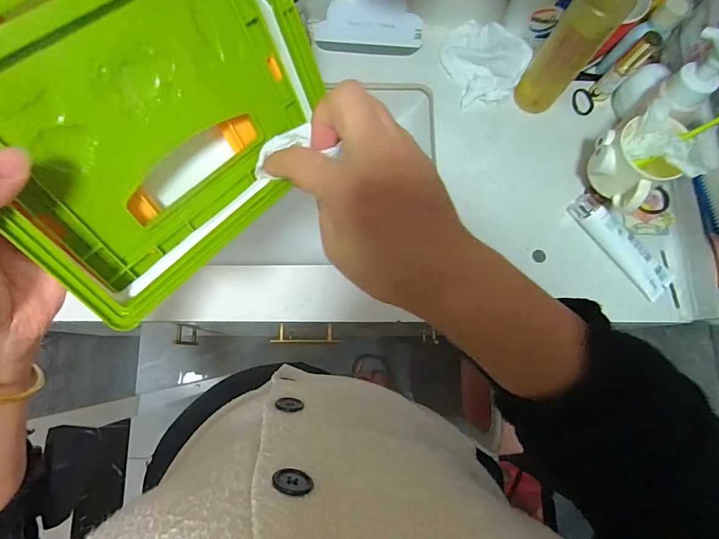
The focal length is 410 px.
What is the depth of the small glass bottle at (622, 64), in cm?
58.7
